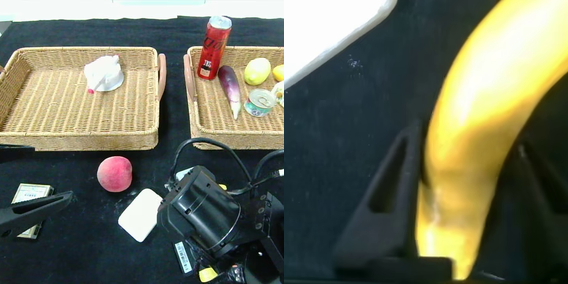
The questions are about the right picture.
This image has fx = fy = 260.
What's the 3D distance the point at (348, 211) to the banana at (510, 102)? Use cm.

11.0 centimetres

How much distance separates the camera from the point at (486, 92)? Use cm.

8.9 centimetres

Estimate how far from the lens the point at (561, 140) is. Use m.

0.115 metres

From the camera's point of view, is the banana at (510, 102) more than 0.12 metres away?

no

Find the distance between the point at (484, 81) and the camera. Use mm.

89 millimetres

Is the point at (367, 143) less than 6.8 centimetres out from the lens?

no

